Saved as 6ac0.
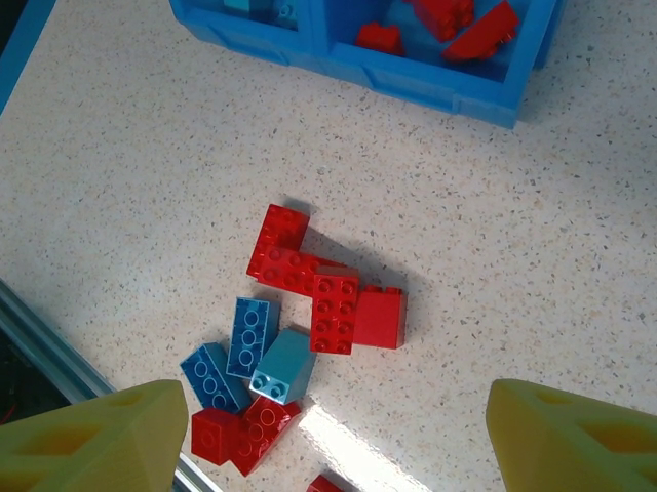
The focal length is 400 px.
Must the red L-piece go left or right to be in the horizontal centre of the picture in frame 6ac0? Left.
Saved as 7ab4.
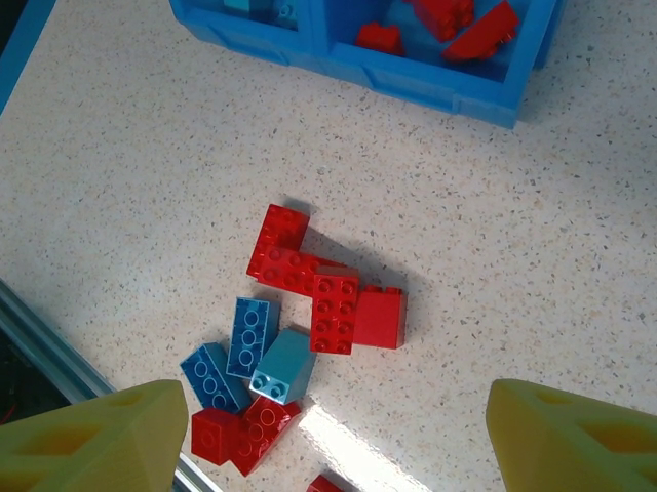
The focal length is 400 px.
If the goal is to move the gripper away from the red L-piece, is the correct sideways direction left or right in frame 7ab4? Left.
